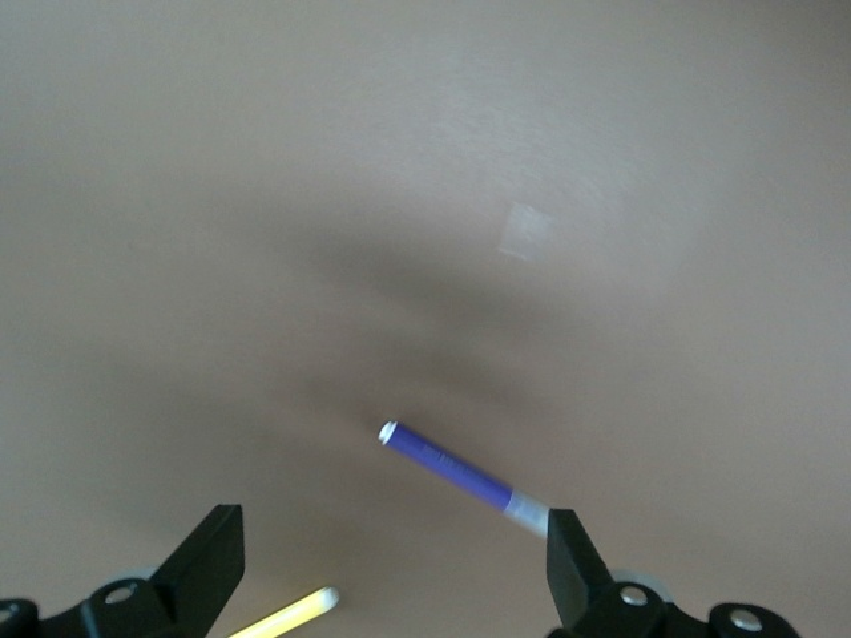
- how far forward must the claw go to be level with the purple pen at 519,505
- 18 cm
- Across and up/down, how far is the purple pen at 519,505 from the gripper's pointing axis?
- 7 cm to the right / 8 cm down
